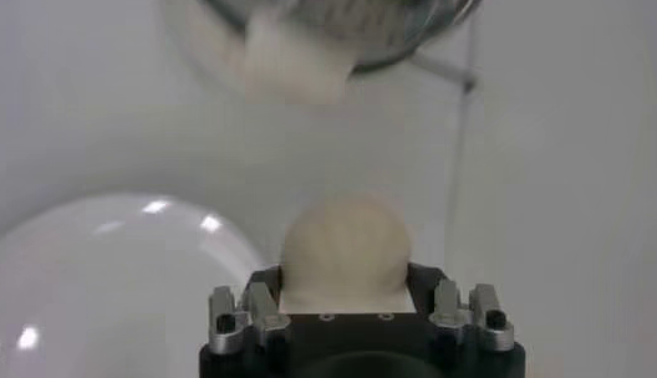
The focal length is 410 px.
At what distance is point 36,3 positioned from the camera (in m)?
0.397

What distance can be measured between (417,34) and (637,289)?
0.690 m

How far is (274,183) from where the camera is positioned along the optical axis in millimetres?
490

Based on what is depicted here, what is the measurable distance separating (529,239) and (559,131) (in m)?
0.198

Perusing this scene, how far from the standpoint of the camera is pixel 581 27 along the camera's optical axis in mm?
734

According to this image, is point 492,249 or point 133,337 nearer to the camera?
point 133,337

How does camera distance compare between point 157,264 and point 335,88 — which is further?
point 157,264

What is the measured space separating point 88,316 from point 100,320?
0.011m

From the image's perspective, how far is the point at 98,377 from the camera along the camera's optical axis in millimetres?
400

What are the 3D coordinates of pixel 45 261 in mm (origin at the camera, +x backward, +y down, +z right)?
(-381, 68, -265)

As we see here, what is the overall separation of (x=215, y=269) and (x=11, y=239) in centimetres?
18.6

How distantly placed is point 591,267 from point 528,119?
279mm

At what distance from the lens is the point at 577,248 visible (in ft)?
2.261

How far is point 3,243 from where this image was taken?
36.0 centimetres

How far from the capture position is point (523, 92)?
66.7 cm

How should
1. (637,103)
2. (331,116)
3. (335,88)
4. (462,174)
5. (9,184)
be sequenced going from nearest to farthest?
(335,88) → (9,184) → (331,116) → (462,174) → (637,103)

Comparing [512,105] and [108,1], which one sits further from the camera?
[512,105]

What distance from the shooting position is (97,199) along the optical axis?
1.293 ft

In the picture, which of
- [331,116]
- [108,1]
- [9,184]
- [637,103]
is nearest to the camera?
[9,184]

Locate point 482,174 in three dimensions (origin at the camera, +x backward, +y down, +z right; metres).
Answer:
(-0.614, -0.022, 0.231)

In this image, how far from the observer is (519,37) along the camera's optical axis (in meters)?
0.673

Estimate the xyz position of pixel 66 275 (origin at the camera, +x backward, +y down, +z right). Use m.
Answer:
(-0.391, 0.083, -0.251)

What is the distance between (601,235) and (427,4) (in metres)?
0.567
